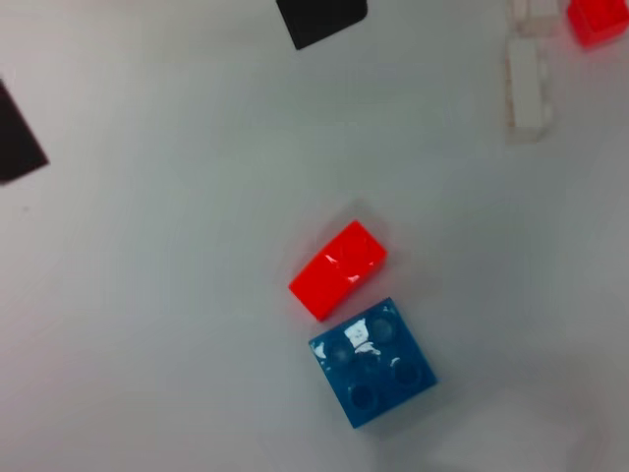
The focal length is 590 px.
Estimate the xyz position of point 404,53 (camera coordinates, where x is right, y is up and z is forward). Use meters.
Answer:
(0.031, 0.068, 0.218)

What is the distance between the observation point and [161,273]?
20.7 cm

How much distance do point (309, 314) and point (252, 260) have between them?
0.090 feet

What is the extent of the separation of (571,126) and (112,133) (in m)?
0.163

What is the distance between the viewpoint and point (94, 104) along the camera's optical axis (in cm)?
22.0

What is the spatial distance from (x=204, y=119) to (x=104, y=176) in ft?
0.135

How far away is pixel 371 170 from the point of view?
21.0 cm

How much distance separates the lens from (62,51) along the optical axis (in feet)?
0.736

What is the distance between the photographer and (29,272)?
0.209 meters

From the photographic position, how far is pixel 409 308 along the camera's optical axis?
200 mm

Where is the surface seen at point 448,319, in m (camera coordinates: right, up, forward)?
(0.043, -0.026, 0.199)

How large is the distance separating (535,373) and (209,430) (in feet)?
0.352

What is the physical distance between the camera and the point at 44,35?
22.6 cm

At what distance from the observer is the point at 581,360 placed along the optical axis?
0.194m

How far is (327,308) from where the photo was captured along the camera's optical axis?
0.191 metres

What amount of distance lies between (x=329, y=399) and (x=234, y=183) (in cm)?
8.2

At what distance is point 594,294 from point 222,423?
0.129m

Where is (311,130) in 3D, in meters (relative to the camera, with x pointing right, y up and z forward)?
(-0.003, 0.039, 0.214)
